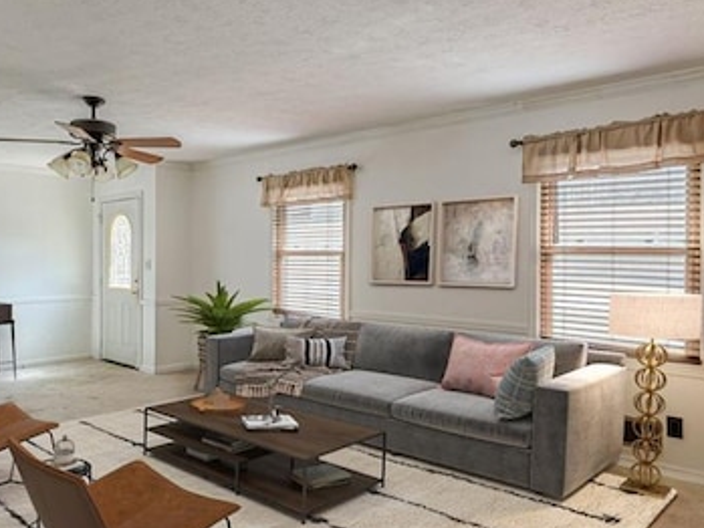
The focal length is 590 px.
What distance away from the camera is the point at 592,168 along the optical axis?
13.5 feet

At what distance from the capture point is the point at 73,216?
23.2 ft

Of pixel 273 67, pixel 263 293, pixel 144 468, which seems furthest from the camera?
pixel 263 293

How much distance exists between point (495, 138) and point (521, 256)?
90 cm

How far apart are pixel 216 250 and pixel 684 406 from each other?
14.8 ft

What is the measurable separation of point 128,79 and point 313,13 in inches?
56.3

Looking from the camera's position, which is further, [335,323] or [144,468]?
[335,323]

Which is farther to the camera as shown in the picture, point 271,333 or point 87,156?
point 271,333

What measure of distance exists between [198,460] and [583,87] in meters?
3.42

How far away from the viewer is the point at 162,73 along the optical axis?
11.1 ft

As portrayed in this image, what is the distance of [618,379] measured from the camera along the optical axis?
3.87m

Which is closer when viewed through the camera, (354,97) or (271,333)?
(354,97)

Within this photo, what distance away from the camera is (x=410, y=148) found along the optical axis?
16.5 feet

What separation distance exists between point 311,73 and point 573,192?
1993 mm

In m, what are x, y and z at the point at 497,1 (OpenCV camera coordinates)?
(0.60, -1.13, 2.64)

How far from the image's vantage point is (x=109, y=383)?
19.2ft

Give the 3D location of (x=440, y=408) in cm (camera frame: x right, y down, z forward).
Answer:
(51, 88, 376)

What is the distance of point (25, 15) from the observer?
2.44m

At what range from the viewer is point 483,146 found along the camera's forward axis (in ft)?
15.2

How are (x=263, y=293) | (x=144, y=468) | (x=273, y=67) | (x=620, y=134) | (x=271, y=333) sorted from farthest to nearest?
1. (x=263, y=293)
2. (x=271, y=333)
3. (x=620, y=134)
4. (x=273, y=67)
5. (x=144, y=468)

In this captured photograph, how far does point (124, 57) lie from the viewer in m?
3.06

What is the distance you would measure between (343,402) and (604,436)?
61.7 inches

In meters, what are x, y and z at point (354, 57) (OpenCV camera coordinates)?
(-0.01, -1.13, 3.28)
